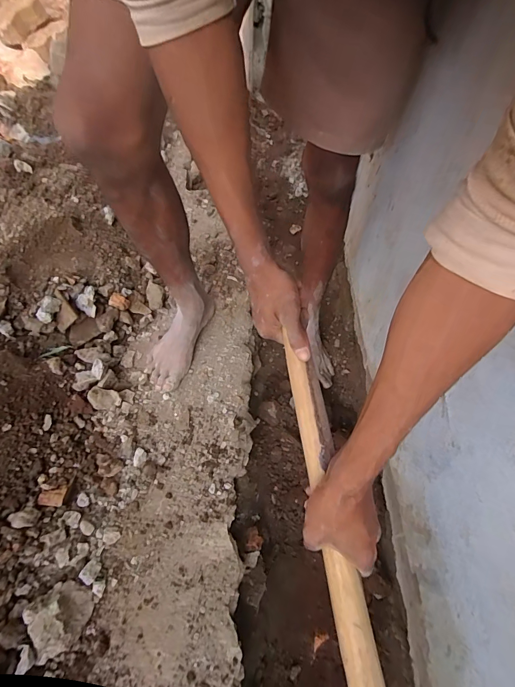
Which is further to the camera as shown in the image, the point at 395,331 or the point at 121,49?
the point at 121,49

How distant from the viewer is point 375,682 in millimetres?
346

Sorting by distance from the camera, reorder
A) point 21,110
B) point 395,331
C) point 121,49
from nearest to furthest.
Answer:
point 395,331 < point 121,49 < point 21,110

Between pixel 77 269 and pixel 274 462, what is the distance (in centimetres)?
60.3

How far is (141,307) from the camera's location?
817 mm

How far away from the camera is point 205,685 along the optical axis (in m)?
0.54

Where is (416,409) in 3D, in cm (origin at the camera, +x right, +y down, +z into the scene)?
(13.4, 5.5, 29.8)

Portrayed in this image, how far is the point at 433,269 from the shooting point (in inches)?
10.62

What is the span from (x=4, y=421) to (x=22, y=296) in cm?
24.7

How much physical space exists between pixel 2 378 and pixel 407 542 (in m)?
0.73

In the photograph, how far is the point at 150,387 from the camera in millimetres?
746

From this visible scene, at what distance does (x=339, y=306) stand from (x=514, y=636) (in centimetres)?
78.2

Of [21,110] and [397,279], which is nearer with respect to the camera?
[397,279]

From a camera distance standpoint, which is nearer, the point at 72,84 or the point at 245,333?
the point at 72,84

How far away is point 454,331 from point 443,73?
40.2 cm

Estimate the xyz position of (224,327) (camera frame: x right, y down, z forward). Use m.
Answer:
(-0.076, -0.037, 0.823)

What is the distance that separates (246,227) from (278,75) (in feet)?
0.83

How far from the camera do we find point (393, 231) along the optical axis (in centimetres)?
62.2

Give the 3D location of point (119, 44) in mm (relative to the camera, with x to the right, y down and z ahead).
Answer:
(-129, -279, 331)

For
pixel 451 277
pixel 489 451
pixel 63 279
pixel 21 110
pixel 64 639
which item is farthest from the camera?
pixel 21 110

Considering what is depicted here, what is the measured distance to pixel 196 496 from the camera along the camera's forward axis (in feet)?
2.17

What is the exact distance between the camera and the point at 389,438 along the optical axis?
31.0 cm

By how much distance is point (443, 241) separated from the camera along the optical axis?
0.26 metres
